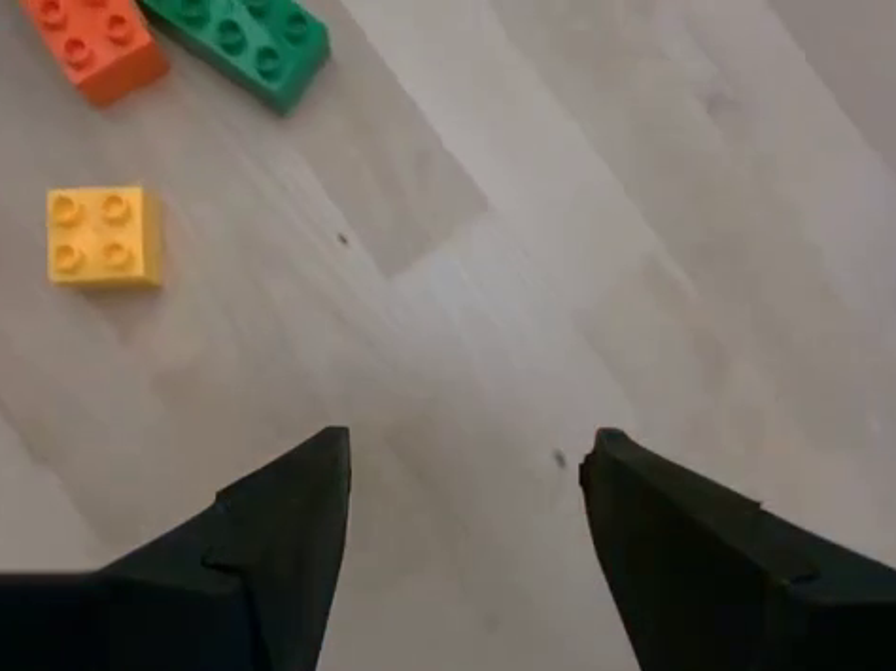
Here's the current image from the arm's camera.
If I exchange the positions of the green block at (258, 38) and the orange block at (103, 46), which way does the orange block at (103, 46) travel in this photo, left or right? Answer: right
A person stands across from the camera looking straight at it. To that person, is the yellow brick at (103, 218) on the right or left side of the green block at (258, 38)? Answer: right
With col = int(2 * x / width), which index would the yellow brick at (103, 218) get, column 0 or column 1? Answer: column 0
